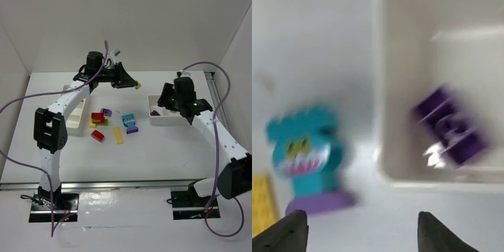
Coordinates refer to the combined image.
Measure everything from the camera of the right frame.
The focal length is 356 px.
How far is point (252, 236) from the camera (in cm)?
39.8
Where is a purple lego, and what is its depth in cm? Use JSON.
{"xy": [452, 126], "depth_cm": 27.5}
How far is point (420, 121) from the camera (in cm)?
29.1
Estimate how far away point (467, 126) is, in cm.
27.1
